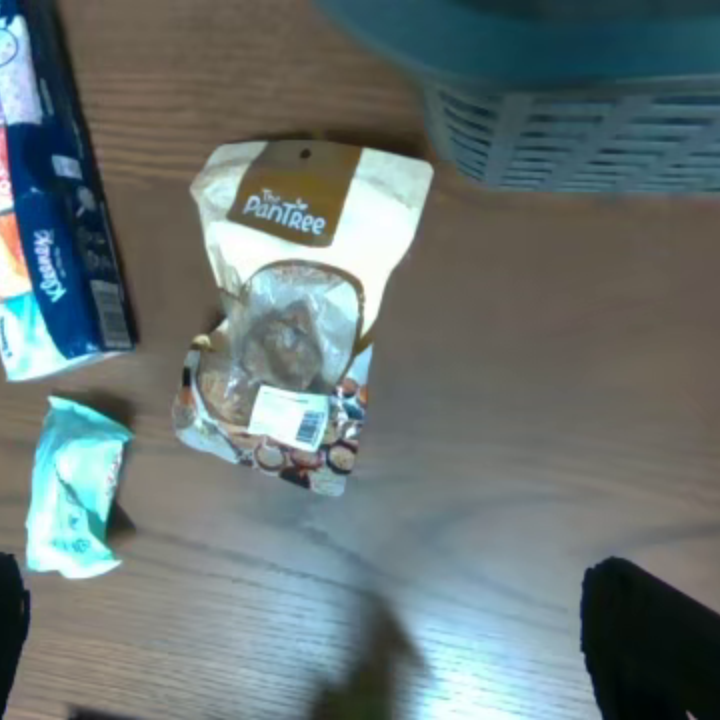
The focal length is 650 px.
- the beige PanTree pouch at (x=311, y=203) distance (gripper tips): 321 millimetres.
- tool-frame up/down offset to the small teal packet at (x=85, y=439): Down: 160 millimetres.
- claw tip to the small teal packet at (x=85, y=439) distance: 358 millimetres.
